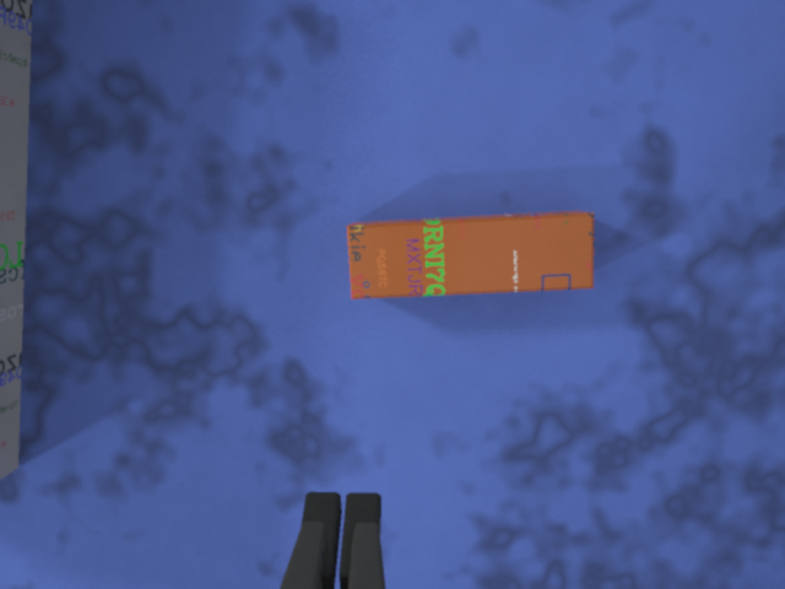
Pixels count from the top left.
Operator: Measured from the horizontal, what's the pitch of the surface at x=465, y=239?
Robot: about 0 deg
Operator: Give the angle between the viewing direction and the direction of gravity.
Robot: about 11 deg
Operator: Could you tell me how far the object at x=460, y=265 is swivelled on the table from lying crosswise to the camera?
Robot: about 3 deg
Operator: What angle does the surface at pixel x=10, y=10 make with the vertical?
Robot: about 0 deg
